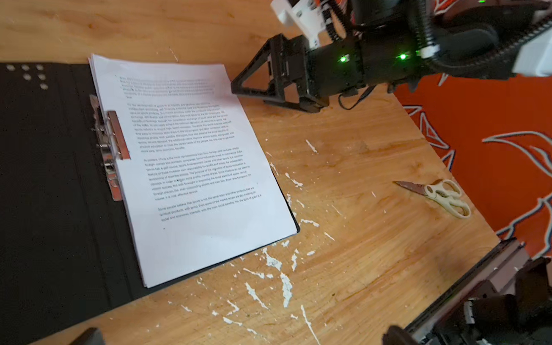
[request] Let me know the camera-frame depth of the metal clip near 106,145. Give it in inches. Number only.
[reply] 12.9
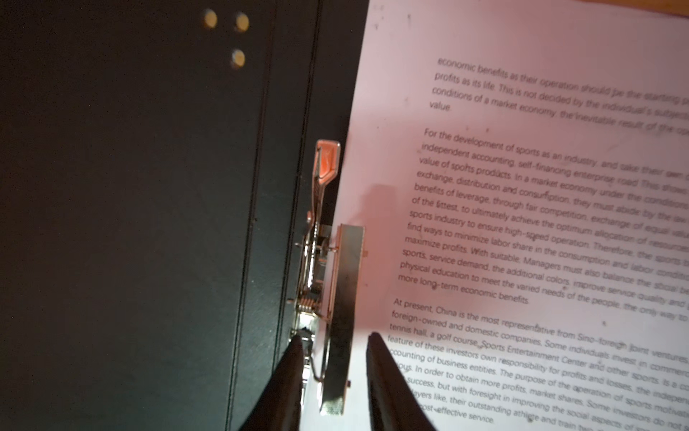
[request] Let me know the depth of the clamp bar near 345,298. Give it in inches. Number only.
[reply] 3.5
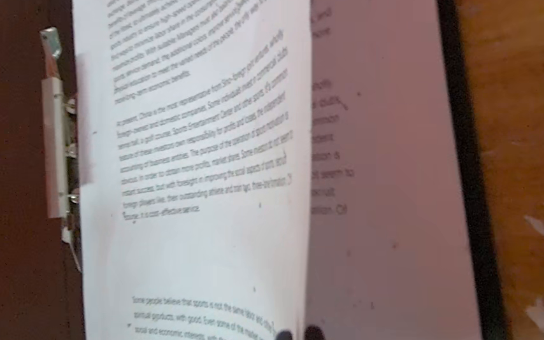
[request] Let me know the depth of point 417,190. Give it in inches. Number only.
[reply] 4.8
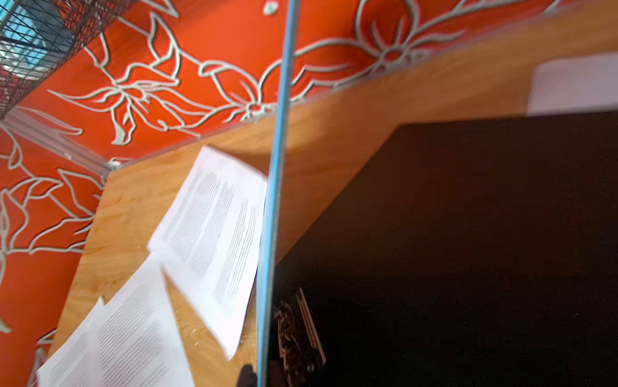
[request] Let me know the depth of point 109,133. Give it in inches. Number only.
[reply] 24.8
